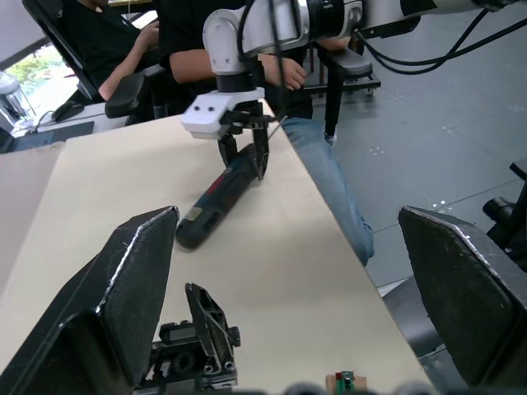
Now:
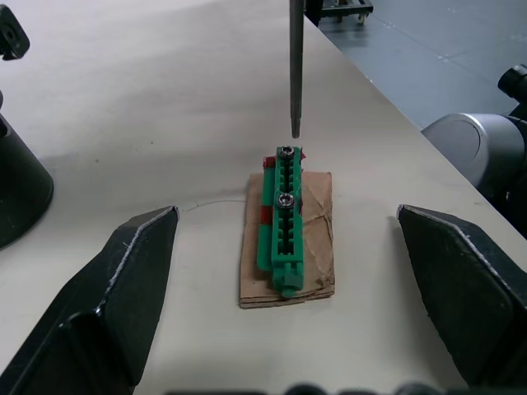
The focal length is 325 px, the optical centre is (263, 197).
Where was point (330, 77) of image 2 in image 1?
[362, 294]
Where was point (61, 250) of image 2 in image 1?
out of view
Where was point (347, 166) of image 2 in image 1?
[375, 370]
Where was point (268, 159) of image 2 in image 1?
[339, 373]
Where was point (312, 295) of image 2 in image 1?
out of view
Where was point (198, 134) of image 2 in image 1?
[298, 342]
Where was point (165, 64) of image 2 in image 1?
[265, 275]
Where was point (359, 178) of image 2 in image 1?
[381, 378]
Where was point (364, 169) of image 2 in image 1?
[383, 373]
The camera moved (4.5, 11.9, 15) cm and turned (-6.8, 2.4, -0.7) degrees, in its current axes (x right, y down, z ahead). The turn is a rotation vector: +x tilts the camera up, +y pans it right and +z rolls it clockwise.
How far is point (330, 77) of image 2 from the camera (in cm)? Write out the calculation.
In image 1: (362, 294)
Lens distortion: small
Without the rotation = (362, 294) rotated by (6.8, -2.4, 0.7) degrees = (344, 253)
Shift in y = 253 − 77 = 176 px
Pixels from centre = 253 − 197 = 56 px
Depth = (focal length × move down − pixels from centre × move ahead) / shift = (325 × 11.9 − 56 × 15) / 176 = (3867.5 − 840) / 176 = 3027.5 / 176 = 17.2 cm
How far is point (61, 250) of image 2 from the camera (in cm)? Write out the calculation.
In image 1: out of view, so can't triangulate
Depth ≈ 10.5 cm
